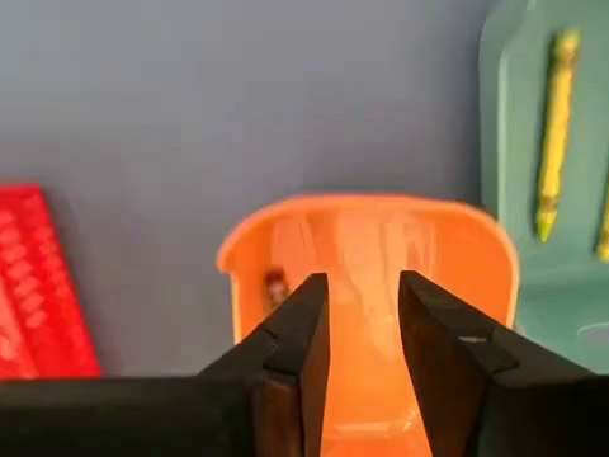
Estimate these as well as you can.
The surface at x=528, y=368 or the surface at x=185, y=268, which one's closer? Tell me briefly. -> Looks like the surface at x=528, y=368.
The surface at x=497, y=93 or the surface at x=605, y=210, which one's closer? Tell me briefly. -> Looks like the surface at x=497, y=93.
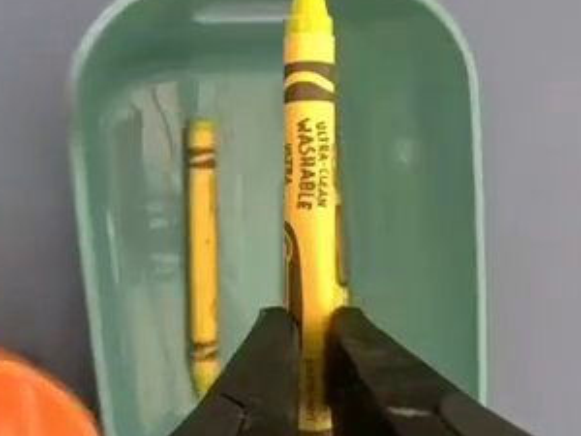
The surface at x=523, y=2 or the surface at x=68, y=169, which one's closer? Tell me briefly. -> Looks like the surface at x=68, y=169.
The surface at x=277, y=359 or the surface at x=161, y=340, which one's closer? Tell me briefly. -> Looks like the surface at x=277, y=359.
